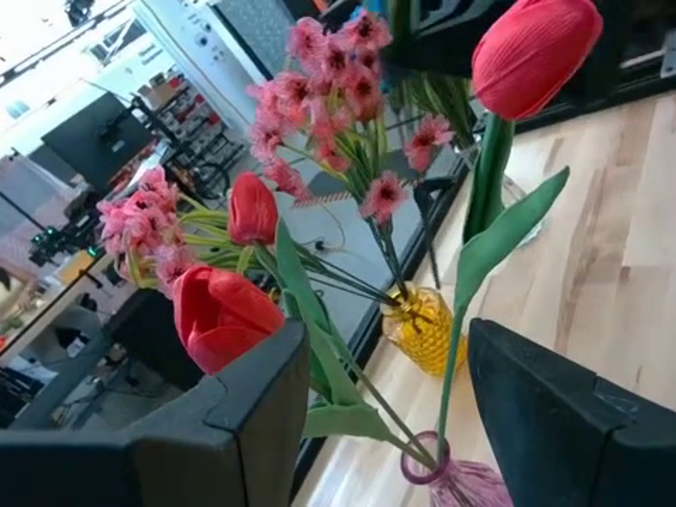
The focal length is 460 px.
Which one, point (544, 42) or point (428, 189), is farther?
point (428, 189)

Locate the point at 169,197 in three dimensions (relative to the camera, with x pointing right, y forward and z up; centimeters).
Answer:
(-10.7, 29.2, 3.5)

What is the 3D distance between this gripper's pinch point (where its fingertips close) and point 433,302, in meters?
0.370

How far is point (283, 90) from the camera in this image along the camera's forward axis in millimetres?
269

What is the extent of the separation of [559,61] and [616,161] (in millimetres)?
510

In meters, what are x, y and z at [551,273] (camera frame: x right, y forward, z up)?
(0.236, 0.497, -0.023)

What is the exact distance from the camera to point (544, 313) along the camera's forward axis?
46.3 centimetres

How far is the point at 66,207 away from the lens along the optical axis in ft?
11.021

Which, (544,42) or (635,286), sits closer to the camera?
(544,42)

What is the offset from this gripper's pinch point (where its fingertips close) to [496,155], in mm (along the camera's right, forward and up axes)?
(48, 64, 58)

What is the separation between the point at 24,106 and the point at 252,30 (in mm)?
2483

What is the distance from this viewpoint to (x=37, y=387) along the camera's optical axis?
2598 mm

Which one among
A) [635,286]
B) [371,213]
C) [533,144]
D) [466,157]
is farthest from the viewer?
[533,144]

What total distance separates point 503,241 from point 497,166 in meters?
0.030

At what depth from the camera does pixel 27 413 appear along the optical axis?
2.437 meters

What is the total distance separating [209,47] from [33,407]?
14.246 feet

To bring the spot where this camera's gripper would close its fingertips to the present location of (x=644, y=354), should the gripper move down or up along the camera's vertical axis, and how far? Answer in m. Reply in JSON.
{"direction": "down", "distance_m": 0.064}

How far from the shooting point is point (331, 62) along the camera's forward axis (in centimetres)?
26.1

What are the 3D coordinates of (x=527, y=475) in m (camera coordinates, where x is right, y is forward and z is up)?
(0.033, 0.077, -0.039)

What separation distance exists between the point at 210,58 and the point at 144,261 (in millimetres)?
5734

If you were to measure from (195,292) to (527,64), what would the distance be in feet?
0.407

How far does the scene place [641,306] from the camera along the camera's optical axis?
403 millimetres

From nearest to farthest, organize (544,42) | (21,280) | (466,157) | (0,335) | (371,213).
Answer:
(544,42)
(371,213)
(466,157)
(0,335)
(21,280)

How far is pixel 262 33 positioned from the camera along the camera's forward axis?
5251 mm

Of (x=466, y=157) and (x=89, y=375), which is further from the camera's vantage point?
(x=89, y=375)

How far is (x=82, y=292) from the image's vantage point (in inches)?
99.72

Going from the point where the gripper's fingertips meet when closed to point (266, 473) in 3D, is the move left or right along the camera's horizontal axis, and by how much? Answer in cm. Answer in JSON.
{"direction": "left", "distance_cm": 2.4}
